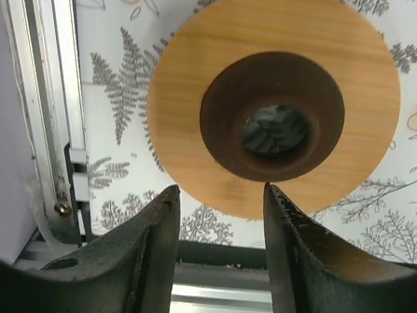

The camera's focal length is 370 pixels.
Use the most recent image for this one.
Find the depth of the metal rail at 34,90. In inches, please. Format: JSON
{"answer_in": 9.4}
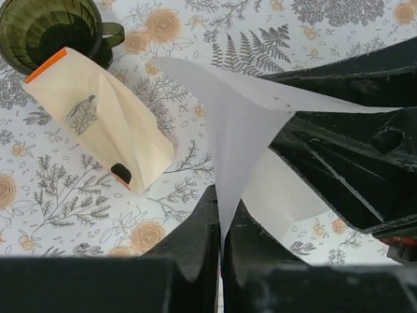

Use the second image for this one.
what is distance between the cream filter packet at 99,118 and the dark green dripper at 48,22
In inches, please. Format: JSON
{"answer_in": 4.7}
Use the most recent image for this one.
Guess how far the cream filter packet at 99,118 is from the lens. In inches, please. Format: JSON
{"answer_in": 17.4}
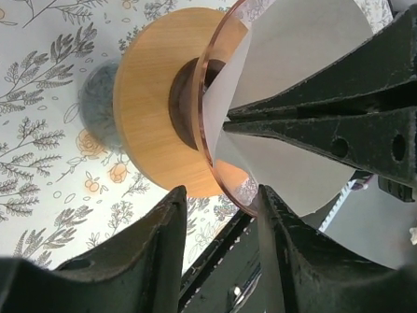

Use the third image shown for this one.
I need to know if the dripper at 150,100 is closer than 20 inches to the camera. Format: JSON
{"answer": true}
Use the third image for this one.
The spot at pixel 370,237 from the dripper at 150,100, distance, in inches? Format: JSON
{"answer_in": 21.9}
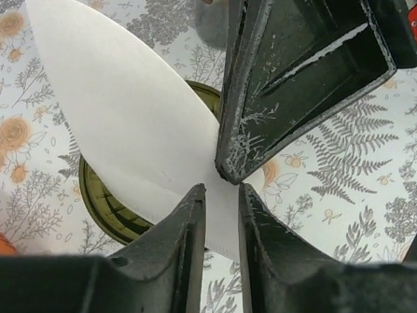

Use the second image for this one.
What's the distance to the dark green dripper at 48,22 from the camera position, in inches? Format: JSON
{"answer_in": 16.4}
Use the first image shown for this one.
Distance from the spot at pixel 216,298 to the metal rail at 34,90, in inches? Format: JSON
{"answer_in": 7.3}
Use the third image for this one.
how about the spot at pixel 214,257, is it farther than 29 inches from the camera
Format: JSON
{"answer": false}
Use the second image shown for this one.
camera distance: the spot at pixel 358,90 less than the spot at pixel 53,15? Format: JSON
{"answer": true}
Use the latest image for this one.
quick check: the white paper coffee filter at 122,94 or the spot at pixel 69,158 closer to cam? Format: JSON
{"answer": "white paper coffee filter at 122,94"}
